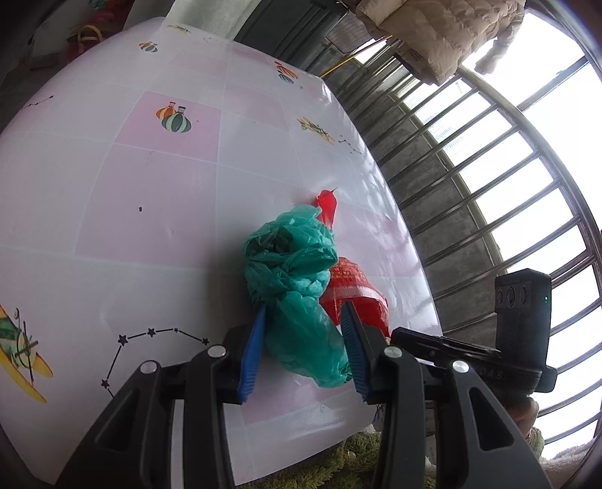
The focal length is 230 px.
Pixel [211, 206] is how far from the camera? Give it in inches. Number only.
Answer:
6.0
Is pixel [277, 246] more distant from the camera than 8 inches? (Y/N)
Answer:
N
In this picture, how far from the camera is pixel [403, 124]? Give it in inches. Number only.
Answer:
38.6
